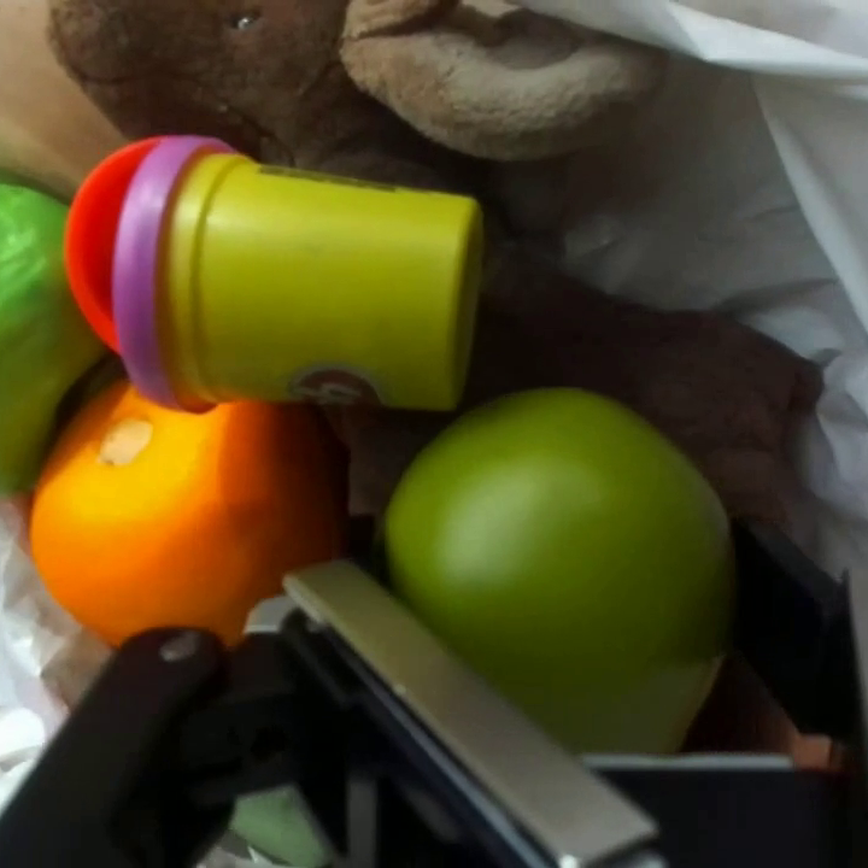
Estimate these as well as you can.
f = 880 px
Suppose the camera faces due south. Is the orange @ (188, 504) on the west or east side of the apple-like green fruit @ (558, 544)? Return JSON.
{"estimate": "east"}

Which edge of the image, left or right, should be trimmed inward to remove the orange @ (188, 504) while keeping the apple-like green fruit @ (558, 544)? Return JSON.
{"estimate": "left"}

